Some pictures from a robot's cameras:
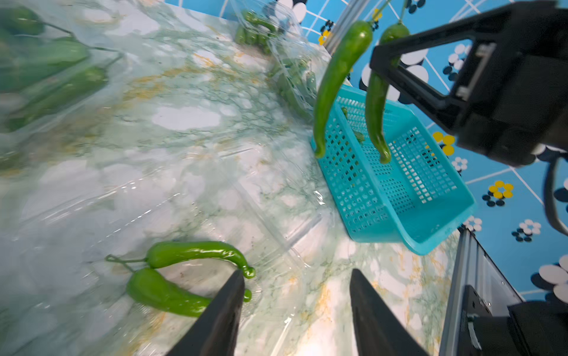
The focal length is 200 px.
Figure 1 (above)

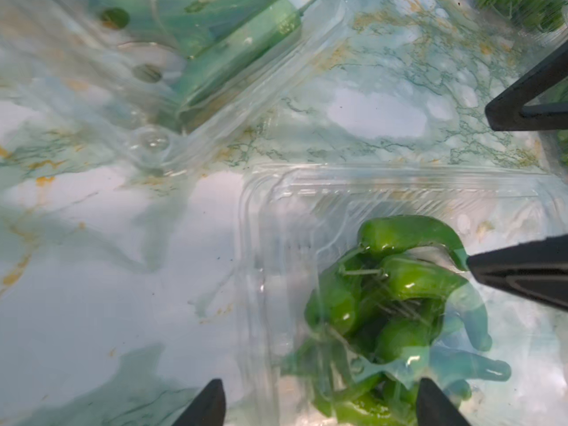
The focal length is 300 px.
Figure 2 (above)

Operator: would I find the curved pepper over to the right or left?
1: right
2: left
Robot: 1
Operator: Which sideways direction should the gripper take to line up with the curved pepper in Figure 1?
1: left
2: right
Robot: 1
